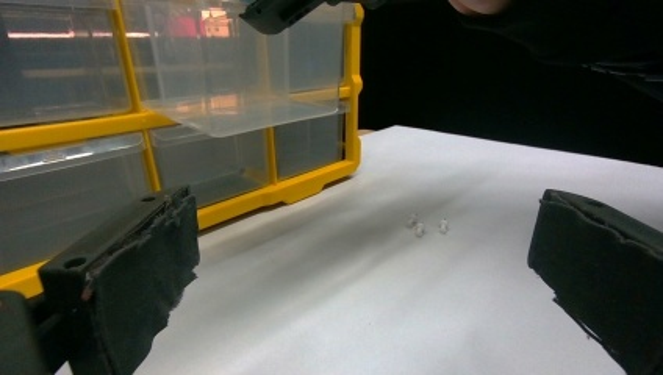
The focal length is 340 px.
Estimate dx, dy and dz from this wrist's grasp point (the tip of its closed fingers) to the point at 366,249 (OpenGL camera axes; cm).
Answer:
(2.2, -4.7, -18.7)

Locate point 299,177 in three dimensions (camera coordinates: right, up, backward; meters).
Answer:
(-0.038, 0.013, -0.399)

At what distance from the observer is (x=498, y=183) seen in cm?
43.7

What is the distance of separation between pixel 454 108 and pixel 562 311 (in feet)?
1.807

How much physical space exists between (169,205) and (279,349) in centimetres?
15.4

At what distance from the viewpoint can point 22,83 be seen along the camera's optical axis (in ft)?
0.699

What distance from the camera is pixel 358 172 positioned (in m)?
0.480

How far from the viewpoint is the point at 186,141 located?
0.948 ft

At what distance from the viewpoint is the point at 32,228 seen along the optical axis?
236mm

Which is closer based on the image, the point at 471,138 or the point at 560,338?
the point at 560,338

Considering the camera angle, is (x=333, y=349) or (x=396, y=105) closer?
(x=333, y=349)

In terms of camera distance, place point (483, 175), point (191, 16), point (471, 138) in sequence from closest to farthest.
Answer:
point (191, 16) → point (483, 175) → point (471, 138)

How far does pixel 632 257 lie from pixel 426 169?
17.05 inches

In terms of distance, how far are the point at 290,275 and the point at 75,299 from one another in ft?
0.717

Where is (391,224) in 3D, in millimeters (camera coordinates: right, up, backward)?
(61, -36, -342)

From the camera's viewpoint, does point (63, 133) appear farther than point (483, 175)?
No

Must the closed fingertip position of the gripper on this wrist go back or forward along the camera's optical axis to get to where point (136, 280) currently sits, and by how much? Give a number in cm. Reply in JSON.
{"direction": "back", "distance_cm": 4.9}

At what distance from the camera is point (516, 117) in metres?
0.644

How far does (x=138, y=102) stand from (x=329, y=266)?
197 mm

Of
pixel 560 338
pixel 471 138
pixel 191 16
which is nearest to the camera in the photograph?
pixel 191 16

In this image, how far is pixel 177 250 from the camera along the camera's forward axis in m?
0.079

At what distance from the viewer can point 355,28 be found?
15.62 inches

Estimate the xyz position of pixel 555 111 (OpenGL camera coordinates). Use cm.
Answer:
(40.2, 13.7, -60.3)

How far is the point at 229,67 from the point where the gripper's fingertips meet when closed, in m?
0.139

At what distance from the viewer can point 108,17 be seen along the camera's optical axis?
0.764 feet

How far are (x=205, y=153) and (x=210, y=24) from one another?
0.146 meters

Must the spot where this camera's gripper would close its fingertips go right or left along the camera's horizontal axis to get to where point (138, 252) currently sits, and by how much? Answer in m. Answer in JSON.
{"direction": "left", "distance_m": 0.047}
